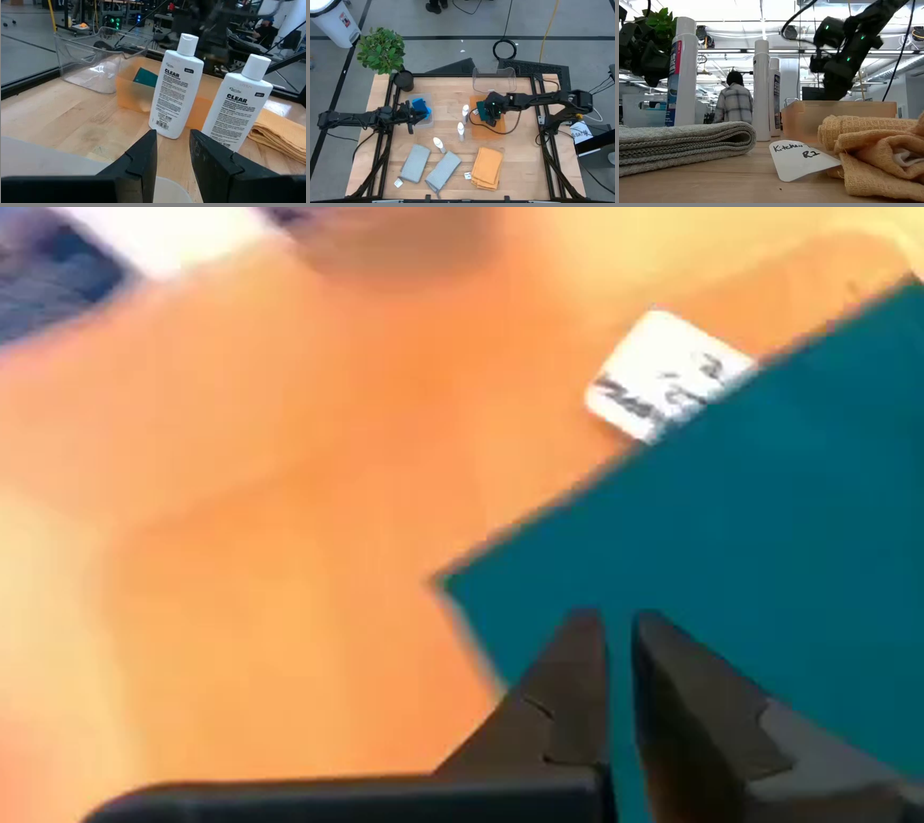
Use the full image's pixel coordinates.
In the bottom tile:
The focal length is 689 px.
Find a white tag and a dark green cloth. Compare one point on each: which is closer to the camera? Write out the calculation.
White tag: at (665, 373), depth ≈ 17.3 cm
Dark green cloth: at (873, 537), depth ≈ 12.8 cm
Comparison: 12.8 < 17.3
Closer to the camera: dark green cloth
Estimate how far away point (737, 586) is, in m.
0.128
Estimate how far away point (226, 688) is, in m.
0.169
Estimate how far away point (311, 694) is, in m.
0.167
